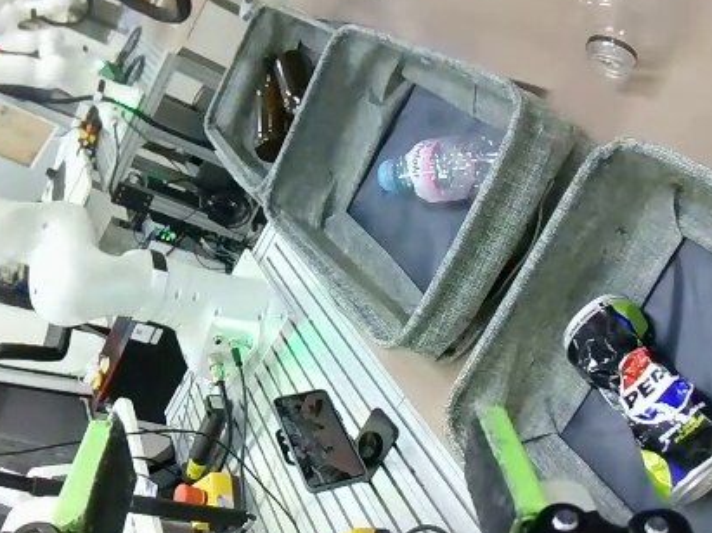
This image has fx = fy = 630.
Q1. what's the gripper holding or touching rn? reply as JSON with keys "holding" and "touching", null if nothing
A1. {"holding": null, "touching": null}

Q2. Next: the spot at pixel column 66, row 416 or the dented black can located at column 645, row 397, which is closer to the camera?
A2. The dented black can located at column 645, row 397 is in front.

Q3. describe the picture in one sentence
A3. A wrist-camera view of a robot workspace with grey fabric baskets holding bottles and a can, next to a white robot arm on a slotted metal surface and a cluttered lab background.

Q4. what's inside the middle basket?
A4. It's a clear plastic bottle with a blue cap and a pink label.

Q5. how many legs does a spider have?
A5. A spider has eight legs.

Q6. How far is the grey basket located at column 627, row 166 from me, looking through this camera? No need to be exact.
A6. Depth: 0.37 m.

